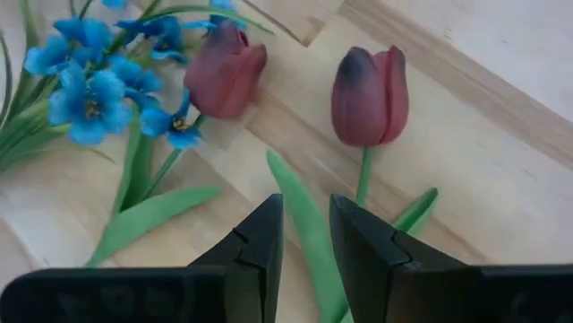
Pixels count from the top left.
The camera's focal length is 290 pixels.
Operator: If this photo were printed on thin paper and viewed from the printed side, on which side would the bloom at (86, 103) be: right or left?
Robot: left
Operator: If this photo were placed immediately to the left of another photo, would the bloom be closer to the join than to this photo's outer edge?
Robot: no
